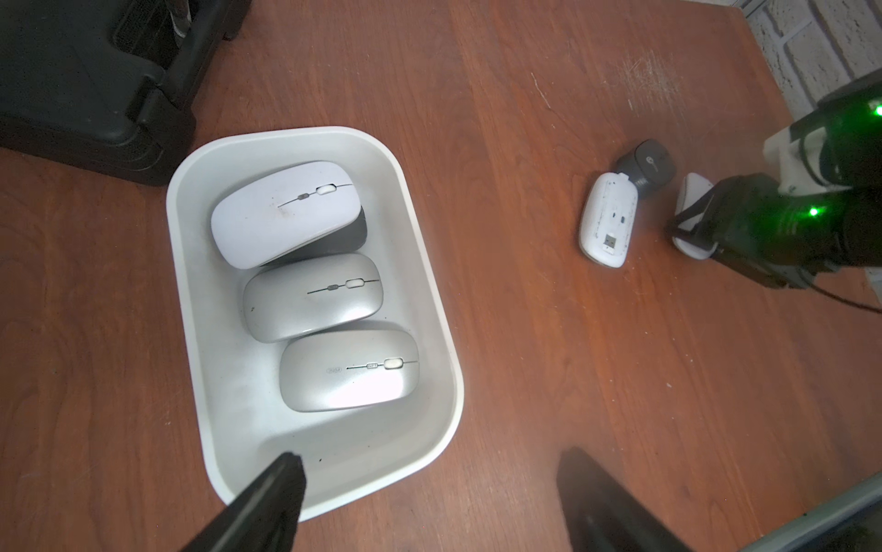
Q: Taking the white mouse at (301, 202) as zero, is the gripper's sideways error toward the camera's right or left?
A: right
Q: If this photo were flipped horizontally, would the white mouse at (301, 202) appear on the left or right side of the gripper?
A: right
